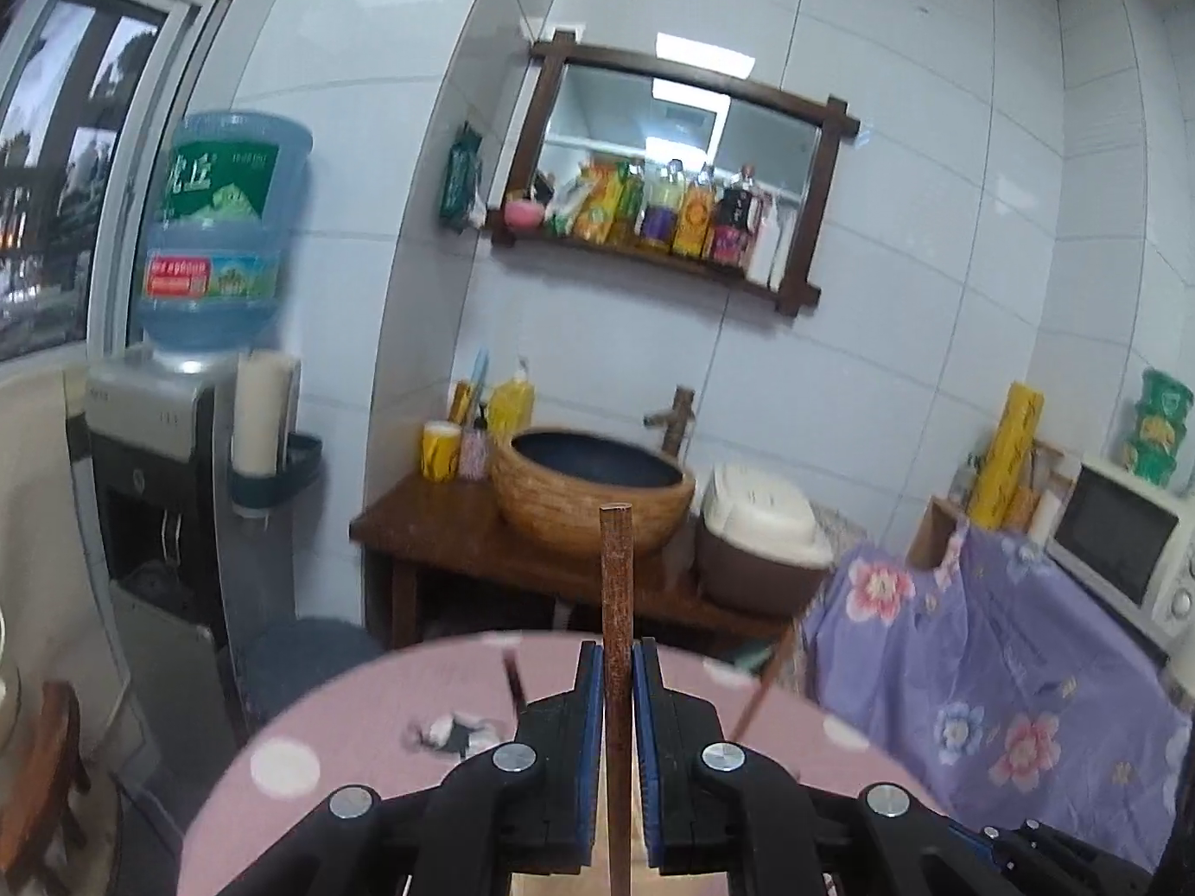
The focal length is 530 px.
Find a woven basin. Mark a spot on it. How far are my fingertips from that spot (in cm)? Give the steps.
Where the fingertips would meet: at (617, 658), depth ≈ 13.1 cm
Woven basin: at (552, 476), depth ≈ 85.1 cm
Ahead = object depth − fingertip depth = 85.1 − 13.1 = 72.0 cm
Right of the fingertips ≈ -10.6 cm
Down from the fingertips ≈ -10.5 cm
Straight-line distance = √(ahead² + right² + down²) = √(72.0² + (-10.6)² + (-10.5)²) = 73.5 cm
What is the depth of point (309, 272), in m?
0.740
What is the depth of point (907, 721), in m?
0.815
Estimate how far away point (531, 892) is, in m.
0.279
